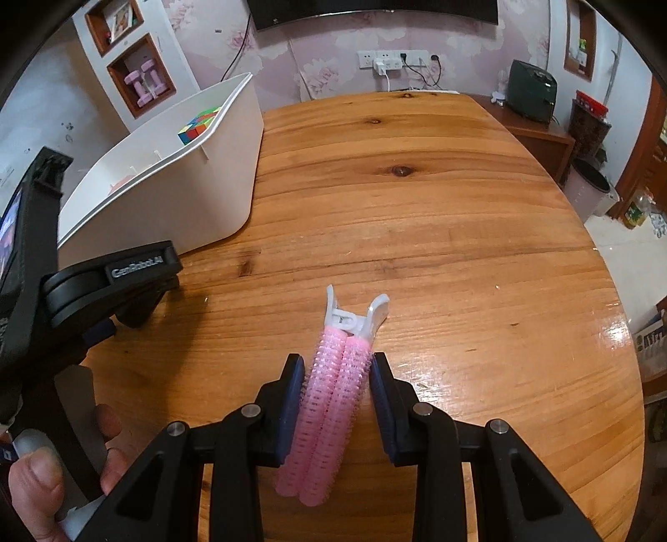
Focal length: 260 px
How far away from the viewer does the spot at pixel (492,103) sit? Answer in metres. About 0.831 m.
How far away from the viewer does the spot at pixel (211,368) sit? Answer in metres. About 0.139 m.
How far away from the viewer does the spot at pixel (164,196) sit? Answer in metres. About 0.131 m.
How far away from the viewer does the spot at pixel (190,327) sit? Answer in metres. About 0.156 m.
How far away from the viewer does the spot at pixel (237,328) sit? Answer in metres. About 0.150 m.
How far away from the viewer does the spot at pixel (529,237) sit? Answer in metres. About 0.147 m.
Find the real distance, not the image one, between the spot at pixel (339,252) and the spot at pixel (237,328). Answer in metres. About 0.080 m.
